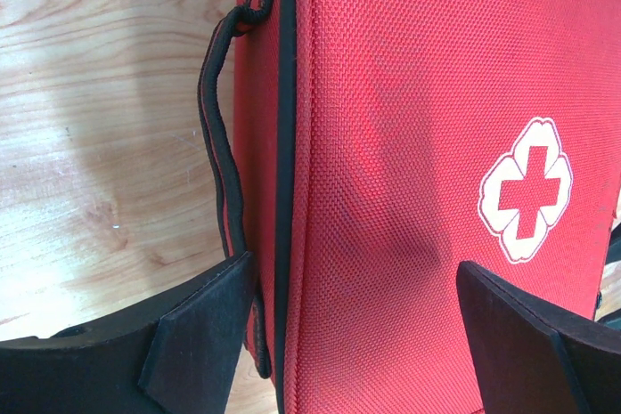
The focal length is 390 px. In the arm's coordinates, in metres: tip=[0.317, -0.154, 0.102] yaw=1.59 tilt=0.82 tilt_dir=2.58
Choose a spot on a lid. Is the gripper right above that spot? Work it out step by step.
Lid: pixel (400, 174)
Spot straight below the gripper: (354, 261)
Error right in the image ≈ 0.011 m
Error up in the image ≈ 0.035 m
Image right, in the arm's axes = (cos(yaw), sin(yaw)) = (cos(1.59), sin(1.59)) = (-0.019, 1.000)
Image up, in the arm's axes = (-sin(yaw), cos(yaw)) = (-1.000, -0.019)
Move = error right × image right + error up × image up = 0.011 × (-0.019, 1.000) + 0.035 × (-1.000, -0.019) = (-0.035, 0.010) m
New position = tip + move = (0.317, -0.154) + (-0.035, 0.010) = (0.282, -0.144) m
Length of the move = √((-0.035)² + 0.010²) = 0.036 m
Lined up (within 0.02 m)? 0.036 ≥ 0.02, so no
